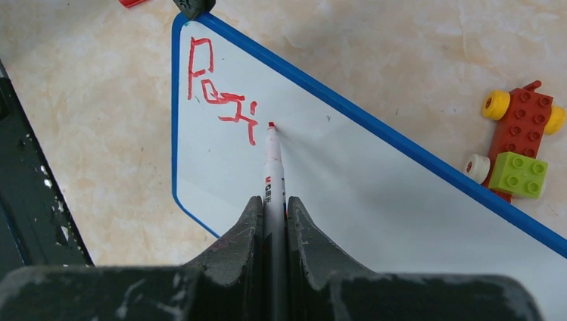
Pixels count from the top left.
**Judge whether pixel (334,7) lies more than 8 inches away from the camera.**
yep

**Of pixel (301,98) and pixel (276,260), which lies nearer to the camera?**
pixel (276,260)

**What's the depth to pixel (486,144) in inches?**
about 12.4 inches

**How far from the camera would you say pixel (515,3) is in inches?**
about 12.8 inches

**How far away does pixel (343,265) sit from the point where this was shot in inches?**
about 3.0 inches

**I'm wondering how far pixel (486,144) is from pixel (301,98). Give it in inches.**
about 9.6 inches

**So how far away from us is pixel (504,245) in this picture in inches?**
about 5.9 inches

